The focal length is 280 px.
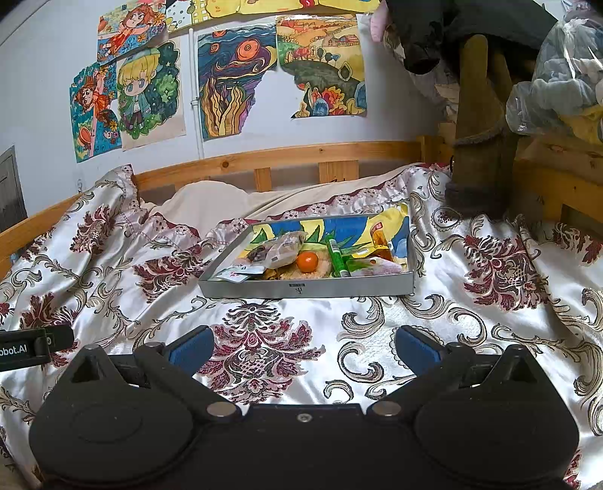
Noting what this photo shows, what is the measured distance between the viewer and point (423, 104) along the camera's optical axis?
2.486ft

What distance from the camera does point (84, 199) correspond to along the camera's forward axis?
54.8 centimetres

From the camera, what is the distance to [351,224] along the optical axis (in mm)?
593

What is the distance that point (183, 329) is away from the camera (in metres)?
0.373

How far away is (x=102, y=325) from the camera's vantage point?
0.352 metres

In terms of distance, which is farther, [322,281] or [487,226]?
[487,226]

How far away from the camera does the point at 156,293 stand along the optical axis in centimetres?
46.7

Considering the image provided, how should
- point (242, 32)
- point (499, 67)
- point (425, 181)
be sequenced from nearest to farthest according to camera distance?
point (499, 67), point (425, 181), point (242, 32)

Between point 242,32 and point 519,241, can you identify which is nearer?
point 519,241

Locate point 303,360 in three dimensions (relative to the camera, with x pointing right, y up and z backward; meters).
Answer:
(-0.002, -0.117, -0.315)

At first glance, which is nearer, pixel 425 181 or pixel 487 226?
pixel 487 226

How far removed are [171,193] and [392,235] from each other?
669mm

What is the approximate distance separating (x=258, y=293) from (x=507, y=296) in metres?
0.373

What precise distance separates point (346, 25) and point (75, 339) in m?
1.045

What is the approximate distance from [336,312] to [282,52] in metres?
0.782

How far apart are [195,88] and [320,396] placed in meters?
0.896

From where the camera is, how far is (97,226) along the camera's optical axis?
1.708 feet

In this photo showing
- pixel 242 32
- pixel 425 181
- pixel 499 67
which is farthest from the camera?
pixel 242 32

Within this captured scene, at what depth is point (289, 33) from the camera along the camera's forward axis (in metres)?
0.660

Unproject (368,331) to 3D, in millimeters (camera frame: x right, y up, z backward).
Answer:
(78, -88, -335)

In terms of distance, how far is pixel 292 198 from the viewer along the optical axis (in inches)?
28.82

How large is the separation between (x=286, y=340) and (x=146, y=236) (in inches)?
18.13

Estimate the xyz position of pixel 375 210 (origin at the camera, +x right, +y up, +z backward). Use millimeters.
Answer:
(167, 117, -646)
